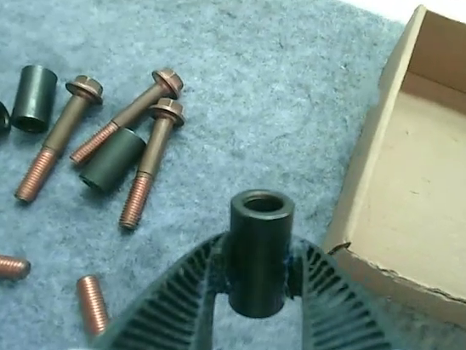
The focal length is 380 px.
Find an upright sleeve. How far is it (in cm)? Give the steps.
Pixel: (261, 223)
Edges: (249, 316), (262, 190)
Size in pixels = √((262 - 249)² + (316 - 190)²) = 127 px
Actual size ≈ 3.8 cm
Distance from the camera = focal length · actual size / size in pixels = 380 · 3.8 / 127 = 11.4 cm
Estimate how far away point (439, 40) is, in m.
0.233
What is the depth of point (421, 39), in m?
0.237
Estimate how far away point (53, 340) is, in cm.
17.3
